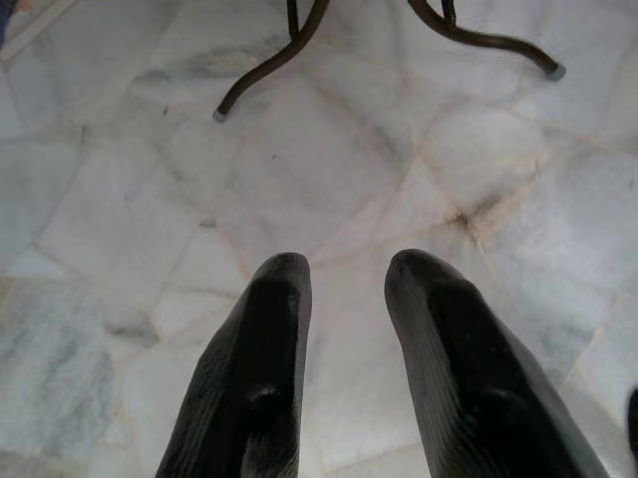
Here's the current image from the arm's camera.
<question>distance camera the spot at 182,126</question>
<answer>about 84.6 cm</answer>
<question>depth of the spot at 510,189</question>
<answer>about 69.1 cm</answer>
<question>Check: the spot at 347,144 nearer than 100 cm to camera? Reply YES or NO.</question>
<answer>YES</answer>
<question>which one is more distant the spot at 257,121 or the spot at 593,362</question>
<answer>the spot at 257,121</answer>
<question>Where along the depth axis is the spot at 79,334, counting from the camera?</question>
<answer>about 79.0 cm</answer>
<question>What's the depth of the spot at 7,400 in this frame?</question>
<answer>about 78.3 cm</answer>
